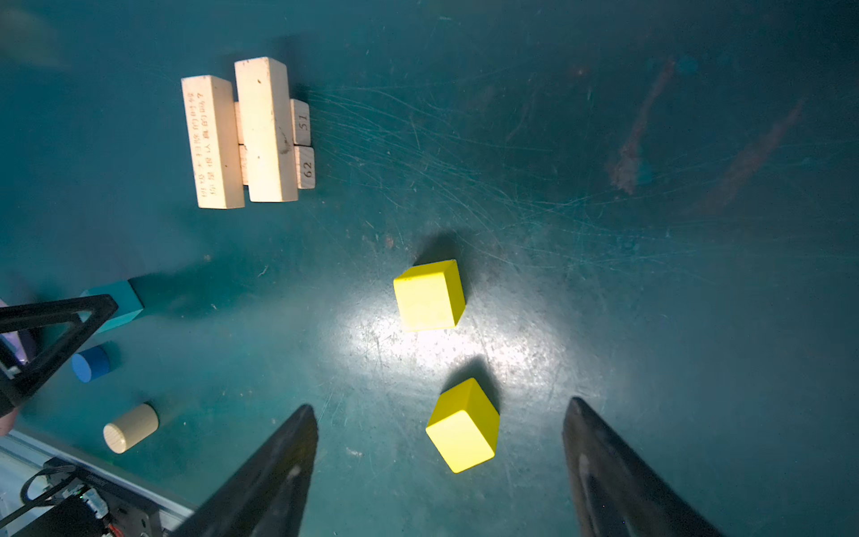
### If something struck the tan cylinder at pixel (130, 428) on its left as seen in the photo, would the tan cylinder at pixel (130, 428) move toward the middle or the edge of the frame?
the middle

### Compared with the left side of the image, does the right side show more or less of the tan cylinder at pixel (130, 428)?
less

